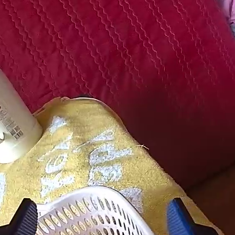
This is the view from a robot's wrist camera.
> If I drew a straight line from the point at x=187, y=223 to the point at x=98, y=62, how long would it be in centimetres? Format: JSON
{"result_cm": 94.1}
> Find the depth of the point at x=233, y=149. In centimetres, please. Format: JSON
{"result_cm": 112.6}
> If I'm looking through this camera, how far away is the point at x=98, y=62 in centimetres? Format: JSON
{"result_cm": 99.7}
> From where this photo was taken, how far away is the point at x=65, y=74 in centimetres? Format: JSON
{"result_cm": 99.1}
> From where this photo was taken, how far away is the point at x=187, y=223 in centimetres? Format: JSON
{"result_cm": 10.0}
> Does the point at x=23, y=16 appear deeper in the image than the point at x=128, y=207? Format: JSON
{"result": true}
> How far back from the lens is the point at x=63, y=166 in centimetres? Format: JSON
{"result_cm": 39.6}
